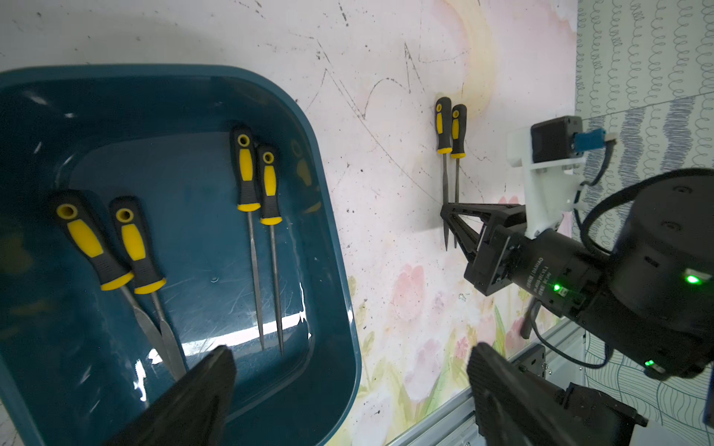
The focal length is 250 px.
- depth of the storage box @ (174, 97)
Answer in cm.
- Approximately 14.7cm.
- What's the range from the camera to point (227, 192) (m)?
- Its depth is about 0.201m.
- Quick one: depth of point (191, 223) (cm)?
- It's roughly 19.0cm from the lens.
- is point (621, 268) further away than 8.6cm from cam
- yes
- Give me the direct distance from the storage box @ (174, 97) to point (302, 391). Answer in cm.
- They're about 22.8cm apart.
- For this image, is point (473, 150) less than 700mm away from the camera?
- yes
